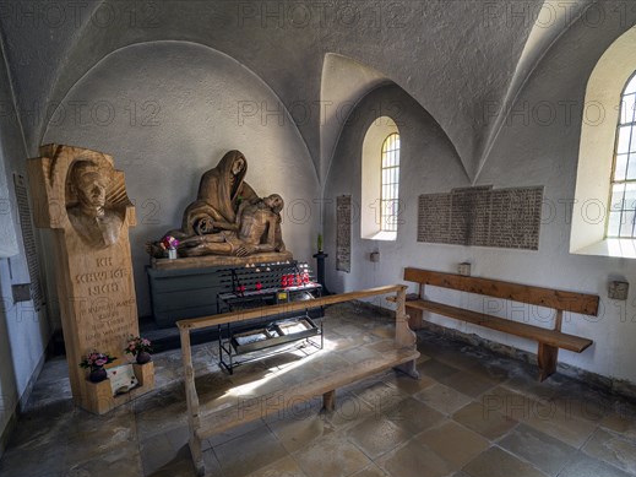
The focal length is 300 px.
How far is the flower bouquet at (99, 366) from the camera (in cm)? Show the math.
Edges: (101, 352), (88, 381)
Real span ≈ 28.5 cm
Span in the image = sqrt((101 - 88)^2 + (381 - 352)^2) = 32 px
Depth = focal length * real span / span in the image = 300 * 28.5 / 32 = 267.2 cm
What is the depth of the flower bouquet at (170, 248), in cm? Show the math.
Edges: (169, 235), (169, 259)
Real span ≈ 35.3 cm
Span in the image = 259 - 235 = 24 px
Depth = focal length * real span / span in the image = 300 * 35.3 / 24 = 441.2 cm
